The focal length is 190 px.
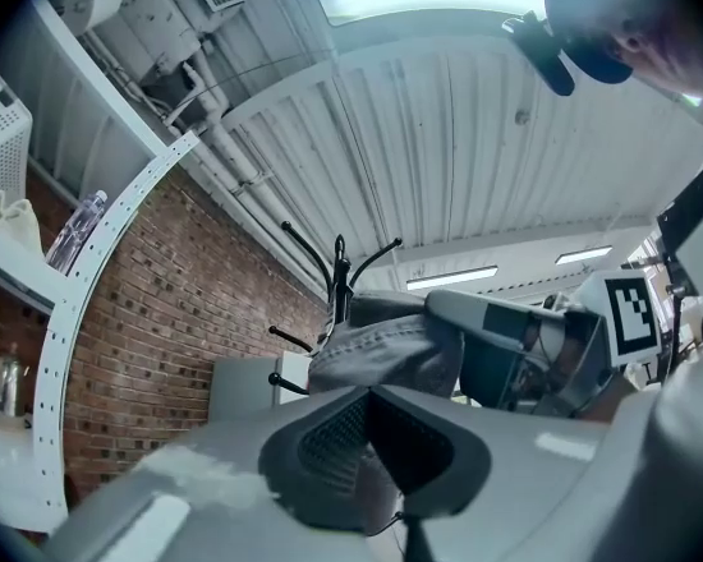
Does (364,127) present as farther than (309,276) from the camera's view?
No

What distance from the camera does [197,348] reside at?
91.7 centimetres

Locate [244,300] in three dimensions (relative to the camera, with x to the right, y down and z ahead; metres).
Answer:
(-0.816, 0.149, 1.366)

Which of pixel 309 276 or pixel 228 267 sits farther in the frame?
pixel 309 276

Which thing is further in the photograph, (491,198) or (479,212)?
(479,212)

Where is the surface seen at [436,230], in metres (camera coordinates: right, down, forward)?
(0.945, -0.568, 2.018)

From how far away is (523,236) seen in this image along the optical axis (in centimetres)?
182.5

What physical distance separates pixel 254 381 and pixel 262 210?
113.8 cm

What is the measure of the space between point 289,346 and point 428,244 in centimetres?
190.9

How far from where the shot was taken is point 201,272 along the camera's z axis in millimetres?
1050

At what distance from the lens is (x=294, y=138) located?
1201mm

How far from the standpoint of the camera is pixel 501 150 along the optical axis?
1.158 metres

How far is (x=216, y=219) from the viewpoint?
1216mm

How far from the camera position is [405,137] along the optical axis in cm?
119.1

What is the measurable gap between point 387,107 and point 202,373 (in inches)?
79.36

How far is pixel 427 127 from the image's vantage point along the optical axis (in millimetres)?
1110

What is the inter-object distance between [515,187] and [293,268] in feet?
7.931

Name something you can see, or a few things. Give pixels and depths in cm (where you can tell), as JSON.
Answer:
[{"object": "rack", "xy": [340, 275], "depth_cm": 25.7}, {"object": "cap", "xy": [370, 346]}]
